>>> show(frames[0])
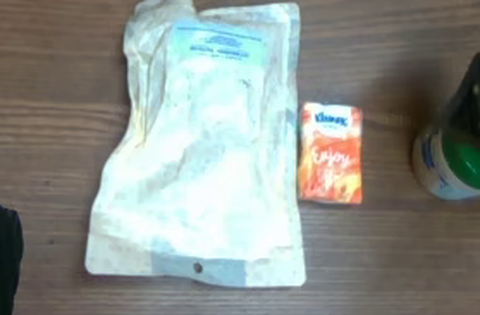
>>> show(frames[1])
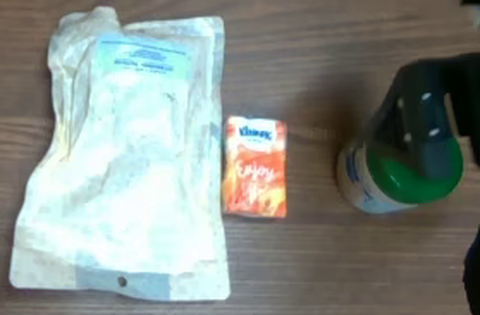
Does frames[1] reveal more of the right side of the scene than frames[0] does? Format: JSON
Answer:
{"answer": "yes"}
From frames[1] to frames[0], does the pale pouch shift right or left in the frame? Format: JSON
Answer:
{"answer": "right"}
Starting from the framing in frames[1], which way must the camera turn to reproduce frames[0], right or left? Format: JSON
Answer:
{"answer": "left"}
